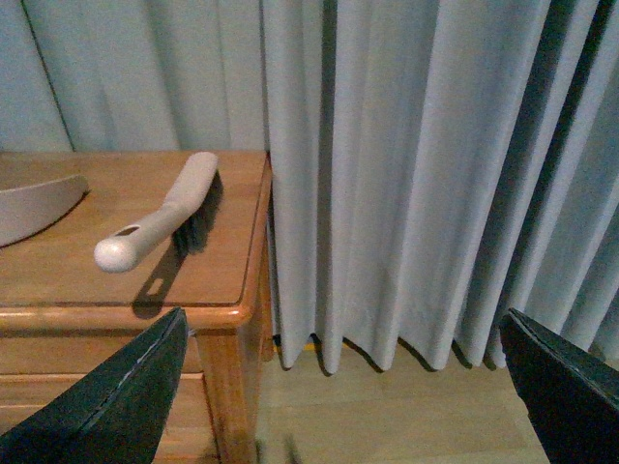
The forward offset of the brush at (179, 217) from the gripper's fingertips along the gripper's pointing direction is 23.2 cm.
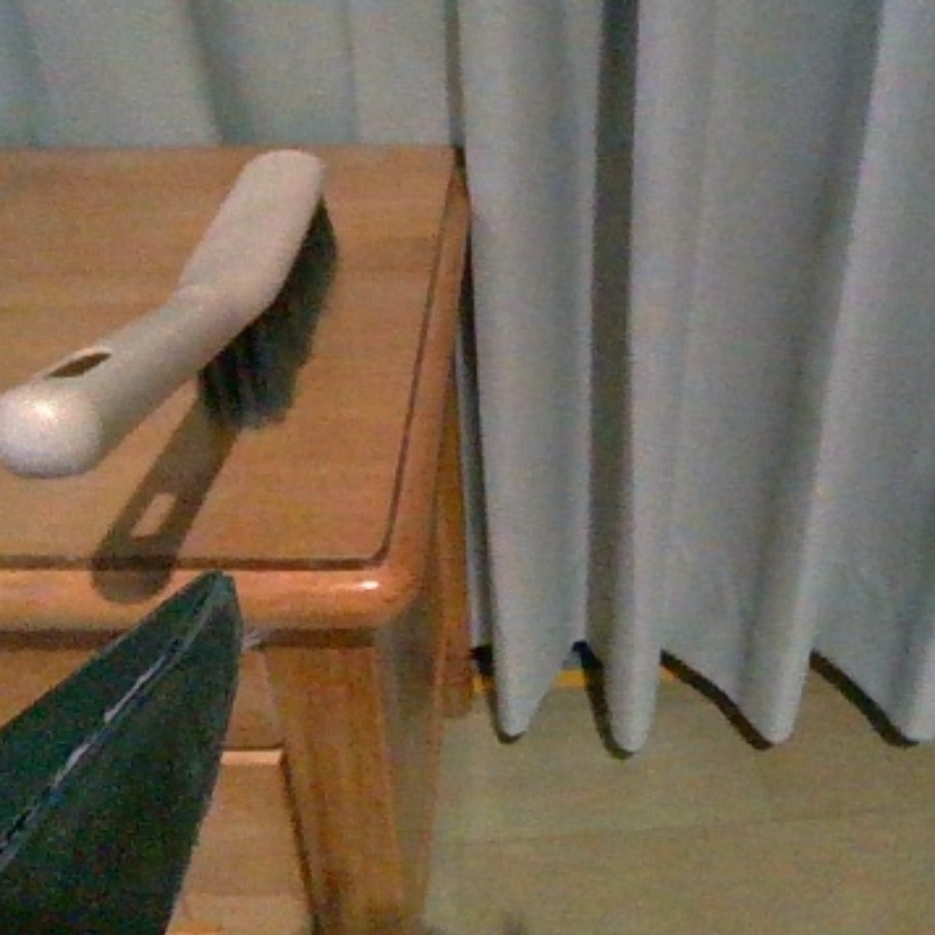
The forward offset of the brush from the gripper's fingertips along the gripper's pointing direction is 24.8 cm.
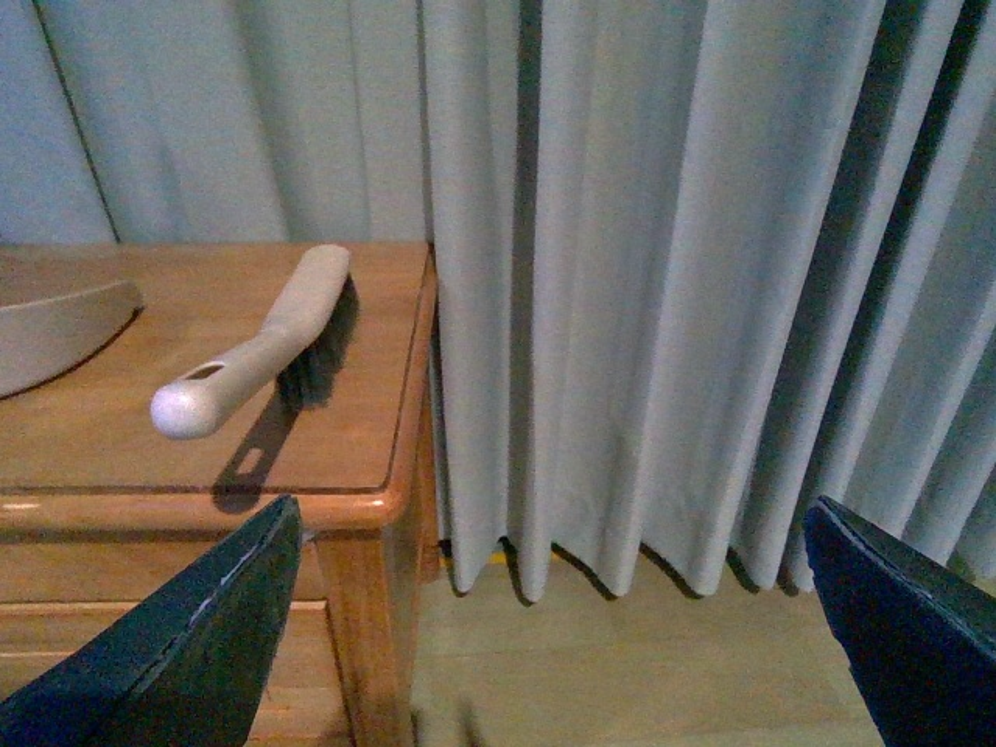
The forward offset of the brush from the gripper's fingertips along the gripper's pointing direction is 25.0 cm.
